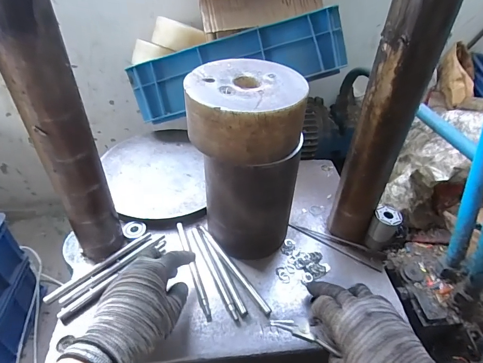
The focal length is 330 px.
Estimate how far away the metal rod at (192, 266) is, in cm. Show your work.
Endpoints: (179, 222), (209, 321)
Physical size ≈ 15.3 cm
Size in pixels = √((209 − 179)² + (321 − 222)²) = 103 px
Depth = focal length × physical size / size in pixels = 330 × 15.3 / 103 = 49.0 cm
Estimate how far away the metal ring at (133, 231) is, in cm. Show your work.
Endpoints: (122, 229), (146, 229)
Physical size ≈ 3.9 cm
Size in pixels = 146 − 122 = 24 px
Depth = focal length × physical size / size in pixels = 330 × 3.9 / 24 = 53.6 cm
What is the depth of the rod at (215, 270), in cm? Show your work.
Endpoints: (192, 229), (238, 320)
Physical size ≈ 15.0 cm
Size in pixels = √((238 − 192)² + (320 − 229)²) = 102 px
Depth = focal length × physical size / size in pixels = 330 × 15.0 / 102 = 48.5 cm
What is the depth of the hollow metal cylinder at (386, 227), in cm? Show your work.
Endpoints: (392, 207), (375, 250)
Physical size ≈ 7.1 cm
Size in pixels = √((392 − 375)² + (250 − 207)²) = 46 px
Depth = focal length × physical size / size in pixels = 330 × 7.1 / 46 = 50.9 cm
